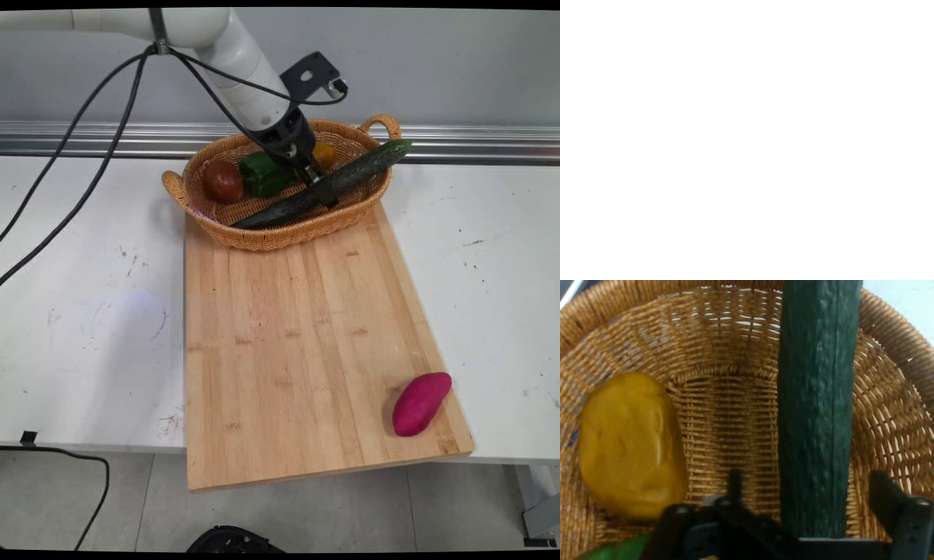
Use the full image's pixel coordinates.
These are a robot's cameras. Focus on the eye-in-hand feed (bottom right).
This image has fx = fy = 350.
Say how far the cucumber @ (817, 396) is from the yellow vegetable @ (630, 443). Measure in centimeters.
My estimate is 10.7 cm.
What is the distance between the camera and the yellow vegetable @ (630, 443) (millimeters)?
Depth: 201 mm.
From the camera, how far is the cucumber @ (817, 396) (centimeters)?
That's 17.1 cm.
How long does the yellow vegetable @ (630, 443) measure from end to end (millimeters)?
It measures roughly 87 mm.
